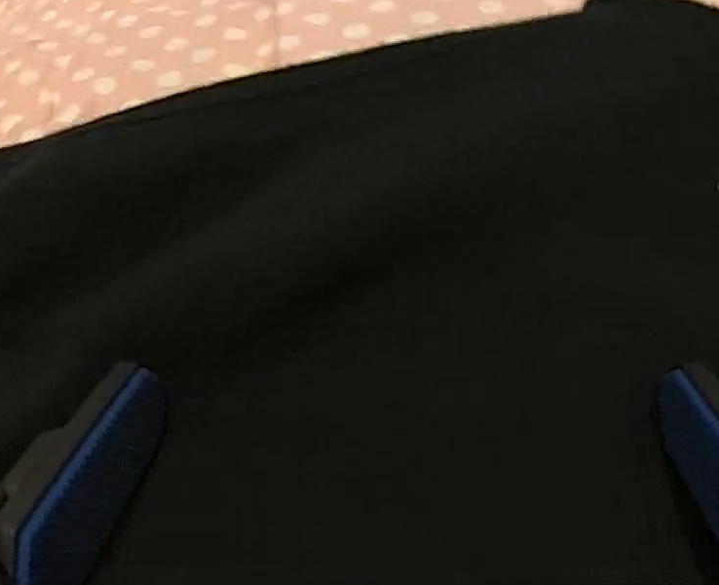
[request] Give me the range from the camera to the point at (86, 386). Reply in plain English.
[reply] The depth of the point at (86, 386) is 10.4 cm.
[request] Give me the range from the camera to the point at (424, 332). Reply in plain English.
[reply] The depth of the point at (424, 332) is 10.7 cm.
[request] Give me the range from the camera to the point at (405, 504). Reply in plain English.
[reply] The depth of the point at (405, 504) is 9.1 cm.
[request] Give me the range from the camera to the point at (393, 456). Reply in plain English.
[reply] The depth of the point at (393, 456) is 9.6 cm.
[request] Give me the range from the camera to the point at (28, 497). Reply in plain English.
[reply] The depth of the point at (28, 497) is 7.2 cm.
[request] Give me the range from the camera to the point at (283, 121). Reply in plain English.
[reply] The depth of the point at (283, 121) is 13.2 cm.
